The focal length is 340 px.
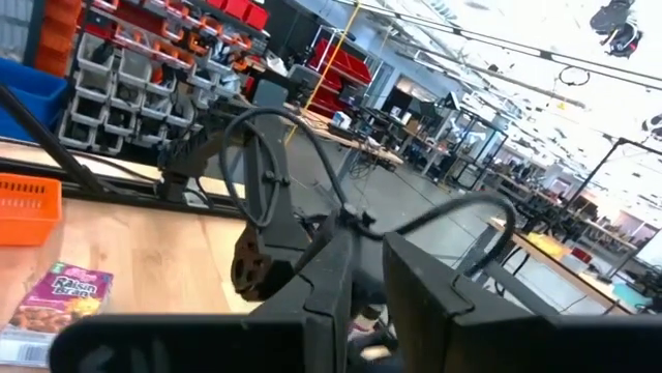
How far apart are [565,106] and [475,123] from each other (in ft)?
3.926

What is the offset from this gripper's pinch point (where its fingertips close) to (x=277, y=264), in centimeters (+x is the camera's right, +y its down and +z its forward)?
(-5.7, 4.6, 17.2)

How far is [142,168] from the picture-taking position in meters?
0.798

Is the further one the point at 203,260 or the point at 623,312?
the point at 623,312

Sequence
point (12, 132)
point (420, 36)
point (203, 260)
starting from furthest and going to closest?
1. point (420, 36)
2. point (12, 132)
3. point (203, 260)

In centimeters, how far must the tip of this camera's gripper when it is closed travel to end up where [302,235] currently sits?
23.6

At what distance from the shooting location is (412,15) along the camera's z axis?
495.6cm

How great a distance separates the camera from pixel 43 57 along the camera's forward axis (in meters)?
2.100

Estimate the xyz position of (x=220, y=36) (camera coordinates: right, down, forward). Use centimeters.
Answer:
(-70.8, -95.9, 210.9)

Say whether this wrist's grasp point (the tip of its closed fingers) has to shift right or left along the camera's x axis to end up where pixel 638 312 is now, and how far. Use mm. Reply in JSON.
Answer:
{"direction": "right", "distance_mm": 1934}

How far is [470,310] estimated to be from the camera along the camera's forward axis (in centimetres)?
5.9

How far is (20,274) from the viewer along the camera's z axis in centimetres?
44.3

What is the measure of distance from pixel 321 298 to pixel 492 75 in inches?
232.77

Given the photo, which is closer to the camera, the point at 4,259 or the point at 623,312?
the point at 4,259

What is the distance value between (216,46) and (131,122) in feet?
2.319

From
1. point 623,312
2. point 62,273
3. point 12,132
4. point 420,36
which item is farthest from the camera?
point 420,36

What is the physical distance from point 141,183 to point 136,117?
5.146 feet

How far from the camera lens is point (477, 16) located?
448.8cm

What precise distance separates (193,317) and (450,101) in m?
5.859

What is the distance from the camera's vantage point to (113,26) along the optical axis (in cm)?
186.1

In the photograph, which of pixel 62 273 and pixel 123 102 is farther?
pixel 123 102

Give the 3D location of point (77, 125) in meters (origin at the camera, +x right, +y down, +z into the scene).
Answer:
(-1.487, -0.363, 1.928)

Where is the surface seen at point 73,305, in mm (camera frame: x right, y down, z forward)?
(-311, 140, 398)

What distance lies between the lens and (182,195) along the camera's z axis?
29.02 inches

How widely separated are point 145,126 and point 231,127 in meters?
2.019

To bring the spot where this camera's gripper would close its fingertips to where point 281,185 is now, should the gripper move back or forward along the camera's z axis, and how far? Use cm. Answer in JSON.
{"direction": "forward", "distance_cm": 25.6}

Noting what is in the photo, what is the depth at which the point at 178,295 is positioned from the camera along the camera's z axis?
0.535 m
